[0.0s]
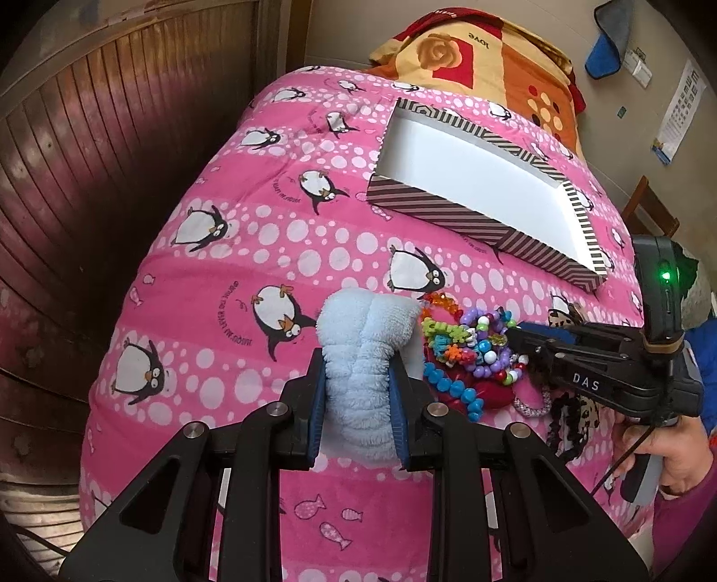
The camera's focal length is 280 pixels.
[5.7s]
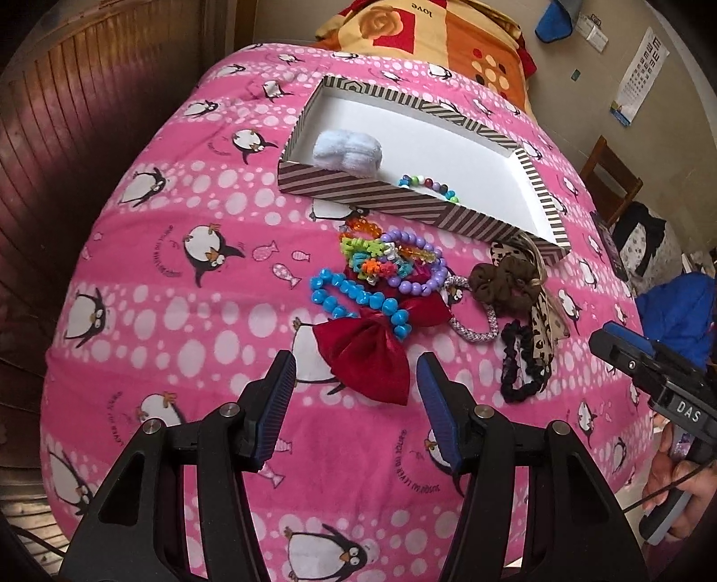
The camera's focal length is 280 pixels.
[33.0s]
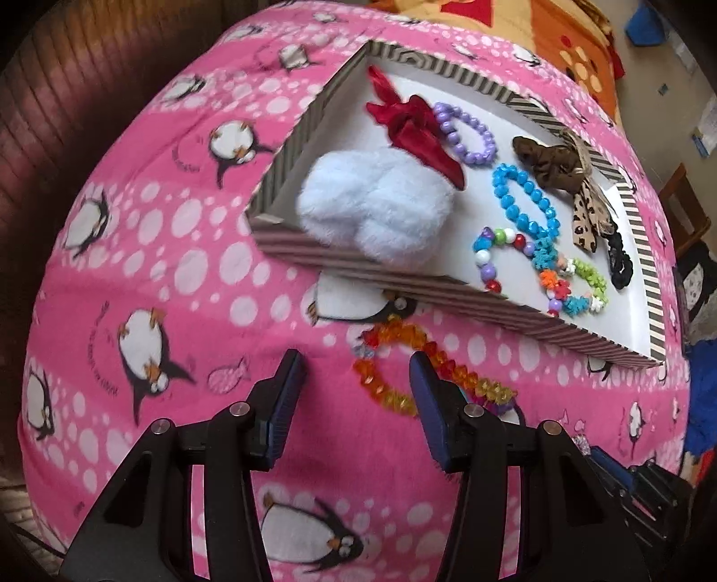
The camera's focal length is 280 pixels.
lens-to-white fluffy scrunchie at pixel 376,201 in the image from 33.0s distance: 80 millimetres
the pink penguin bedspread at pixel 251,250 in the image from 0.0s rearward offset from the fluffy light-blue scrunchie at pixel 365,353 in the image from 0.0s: 108 millimetres
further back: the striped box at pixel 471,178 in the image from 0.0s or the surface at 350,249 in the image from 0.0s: The striped box at pixel 471,178 in the image from 0.0s
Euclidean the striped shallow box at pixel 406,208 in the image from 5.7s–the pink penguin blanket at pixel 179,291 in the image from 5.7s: 194 millimetres
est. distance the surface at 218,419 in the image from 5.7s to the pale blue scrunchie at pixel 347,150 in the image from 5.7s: 187 millimetres
